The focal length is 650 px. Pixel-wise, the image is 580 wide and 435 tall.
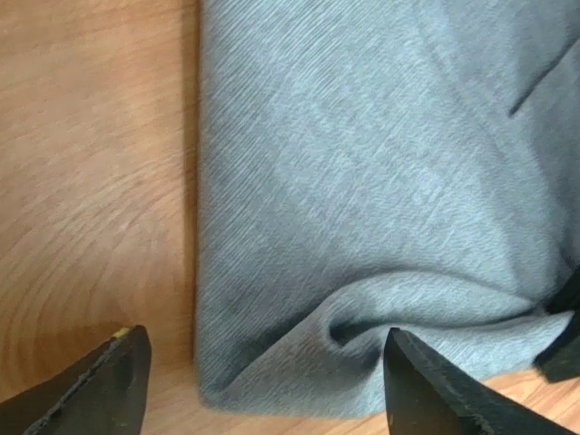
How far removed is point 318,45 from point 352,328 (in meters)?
0.076

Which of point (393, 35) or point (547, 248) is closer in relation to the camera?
point (393, 35)

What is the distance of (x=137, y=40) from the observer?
0.146m

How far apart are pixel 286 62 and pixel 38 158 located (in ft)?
0.215

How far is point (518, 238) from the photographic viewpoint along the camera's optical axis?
21.9cm

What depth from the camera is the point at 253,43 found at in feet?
0.524

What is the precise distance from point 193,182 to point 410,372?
7.0 centimetres

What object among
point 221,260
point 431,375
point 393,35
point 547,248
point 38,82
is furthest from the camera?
point 547,248

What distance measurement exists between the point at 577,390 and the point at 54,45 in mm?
236

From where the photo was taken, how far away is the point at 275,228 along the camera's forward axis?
169 mm

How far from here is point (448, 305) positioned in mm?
199

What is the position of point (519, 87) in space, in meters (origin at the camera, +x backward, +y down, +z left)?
(-0.222, -0.043, -0.076)

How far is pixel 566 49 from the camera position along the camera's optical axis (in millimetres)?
233

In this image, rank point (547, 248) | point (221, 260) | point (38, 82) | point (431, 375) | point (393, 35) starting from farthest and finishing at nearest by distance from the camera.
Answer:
point (547, 248), point (393, 35), point (221, 260), point (38, 82), point (431, 375)

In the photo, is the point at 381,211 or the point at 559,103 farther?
the point at 559,103

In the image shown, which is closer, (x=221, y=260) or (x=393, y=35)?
(x=221, y=260)

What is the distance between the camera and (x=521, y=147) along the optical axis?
22.2cm

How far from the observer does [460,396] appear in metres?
0.102

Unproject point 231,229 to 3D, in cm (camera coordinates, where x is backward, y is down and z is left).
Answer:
(-16.1, 0.3, 1.4)

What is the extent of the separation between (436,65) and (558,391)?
0.467 feet

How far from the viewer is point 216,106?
15.6 centimetres

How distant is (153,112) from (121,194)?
20mm

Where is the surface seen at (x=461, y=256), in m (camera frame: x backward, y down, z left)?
(-0.206, 0.013, -0.054)
